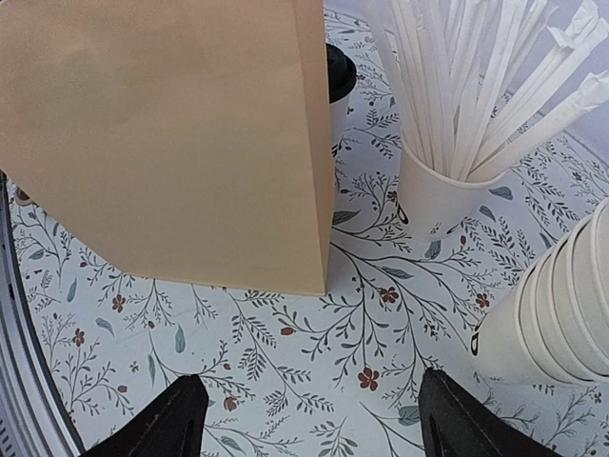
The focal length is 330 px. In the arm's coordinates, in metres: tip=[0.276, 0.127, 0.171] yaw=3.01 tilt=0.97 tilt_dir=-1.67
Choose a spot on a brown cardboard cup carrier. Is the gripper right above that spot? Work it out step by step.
Brown cardboard cup carrier: at (166, 124)
Spot straight below the gripper: (321, 396)
Offset right in the image ≈ -0.053 m
Offset up in the image ≈ 0.092 m
Image right, in the arm's axes = (cos(yaw), sin(yaw)) = (cos(3.01), sin(3.01)) = (-0.991, 0.131)
Image up, in the arm's axes = (-sin(yaw), cos(yaw)) = (-0.131, -0.991)
Move = offset right · image right + offset up · image up = -0.053 · (-0.991, 0.131) + 0.092 · (-0.131, -0.991) = (0.040, -0.098) m
New position = tip + move = (0.276, 0.127) + (0.040, -0.098) = (0.316, 0.029) m
Distance to move = √(0.040² + (-0.098)²) = 0.106 m
Lined up (within 0.02 m)? 0.106 ≥ 0.02, so no
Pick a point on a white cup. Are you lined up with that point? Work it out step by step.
White cup: at (501, 357)
Spot straight below the gripper: (321, 396)
Offset right in the image ≈ 0.120 m
Offset up in the image ≈ 0.010 m
Image right, in the arm's axes = (cos(yaw), sin(yaw)) = (cos(3.01), sin(3.01)) = (-0.991, 0.131)
Image up, in the arm's axes = (-sin(yaw), cos(yaw)) = (-0.131, -0.991)
Move = offset right · image right + offset up · image up = 0.120 · (-0.991, 0.131) + 0.010 · (-0.131, -0.991) = (-0.120, 0.006) m
New position = tip + move = (0.276, 0.127) + (-0.120, 0.006) = (0.156, 0.133) m
Distance to move = √((-0.120)² + 0.006²) = 0.120 m
Lined up (within 0.02 m)? 0.120 ≥ 0.02, so no
